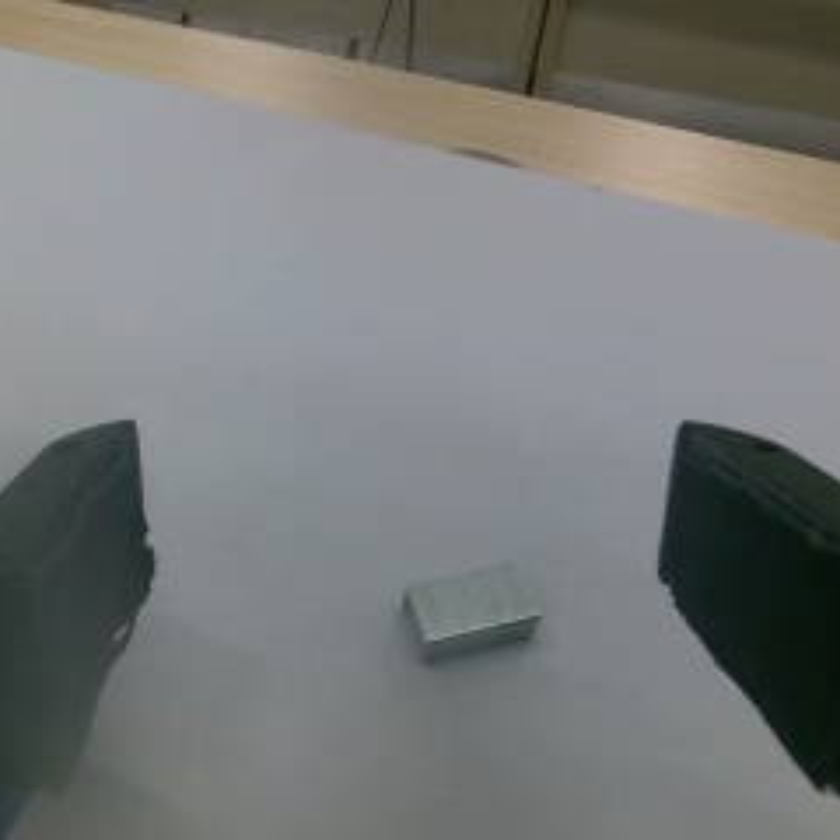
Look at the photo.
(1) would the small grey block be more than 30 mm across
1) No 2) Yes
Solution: 1
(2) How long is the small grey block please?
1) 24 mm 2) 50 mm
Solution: 1
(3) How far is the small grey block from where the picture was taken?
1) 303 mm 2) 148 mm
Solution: 2
